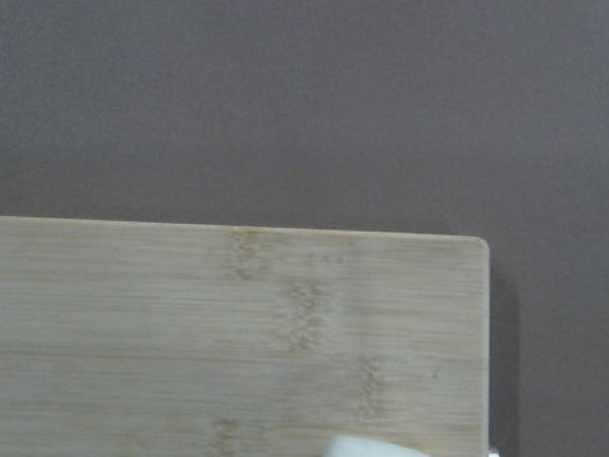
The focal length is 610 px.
Camera-to-spot at (165, 280) range (m)?
about 0.173m
Range to the spot at (562, 33) (m)?
about 0.197m
What distance is the spot at (198, 439) from the camera at (m)?
about 0.165m
What's the distance to the spot at (462, 225) from the camera position (m)?
about 0.187m
Say which is nearer to the lens: the spot at (502, 67) or the spot at (435, 455).
the spot at (435, 455)
